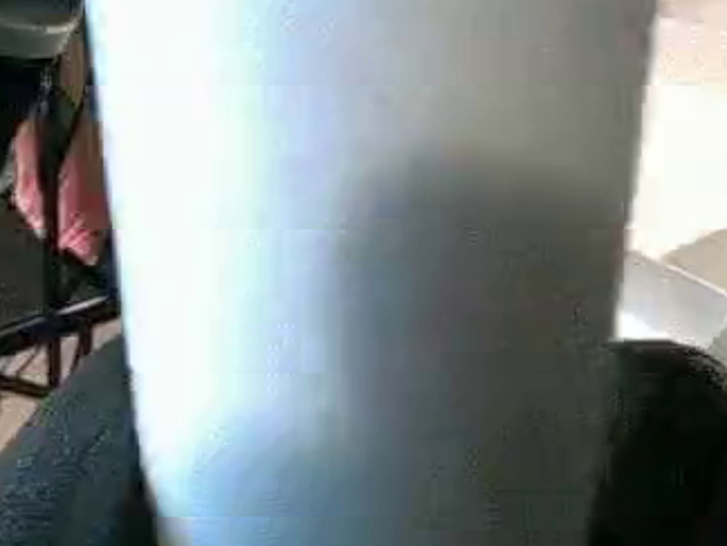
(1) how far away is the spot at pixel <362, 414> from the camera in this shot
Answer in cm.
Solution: 6.3 cm from the camera.
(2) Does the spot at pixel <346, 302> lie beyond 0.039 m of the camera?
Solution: yes
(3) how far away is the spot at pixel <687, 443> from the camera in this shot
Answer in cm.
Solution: 7.7 cm, roughly.
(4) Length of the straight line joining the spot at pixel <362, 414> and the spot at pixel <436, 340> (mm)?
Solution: That's roughly 8 mm.
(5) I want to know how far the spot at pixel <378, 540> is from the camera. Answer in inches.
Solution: Its depth is about 2.6 in.
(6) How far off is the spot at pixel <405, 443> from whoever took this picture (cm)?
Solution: Estimated at 6.4 cm.
